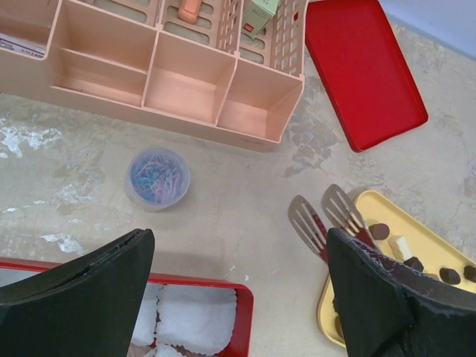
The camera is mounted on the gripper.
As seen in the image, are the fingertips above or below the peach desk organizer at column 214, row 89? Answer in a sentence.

The fingertips appear below the peach desk organizer at column 214, row 89 in the image.

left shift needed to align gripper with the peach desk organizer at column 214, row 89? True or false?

True

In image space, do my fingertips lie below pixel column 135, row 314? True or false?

False.

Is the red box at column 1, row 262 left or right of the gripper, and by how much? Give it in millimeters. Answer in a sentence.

The left/right displacement of the red box at column 1, row 262 relative to the tool tip is 189 mm left.

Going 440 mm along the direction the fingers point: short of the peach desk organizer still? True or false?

False

